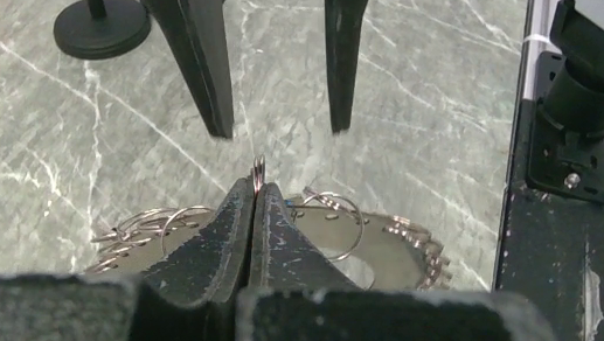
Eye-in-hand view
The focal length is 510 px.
Checking: how far is pixel (226, 210) from my camera right now? Give it in millimetres. Answer: 116 mm
What's the spatial distance between pixel (518, 79) and pixel (175, 291)? Give it in millimetres. Answer: 559 mm
Compare pixel (175, 291) with pixel (381, 256): which one is closer to the camera? Answer: pixel (175, 291)
Depth to pixel (490, 79), please. Give it in millimetres. Answer: 553 mm
Report the depth value at pixel (113, 185). Give it in millimetres. Answer: 443 mm
How far away does pixel (518, 79) sit from the point where this was shot? Give it in millimetres. Answer: 556 mm
At what distance from the camera does pixel (146, 117) appear? Give it in millimetres. Answer: 495 mm
